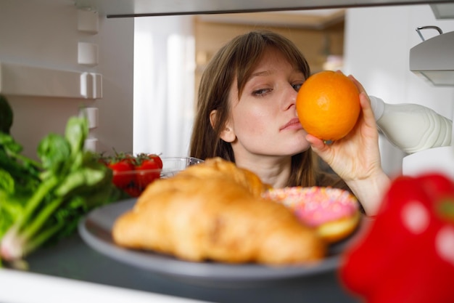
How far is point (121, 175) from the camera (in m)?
0.68
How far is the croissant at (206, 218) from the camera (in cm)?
38.0
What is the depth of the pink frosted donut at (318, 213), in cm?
44.5
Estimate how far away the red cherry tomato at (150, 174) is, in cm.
70.8
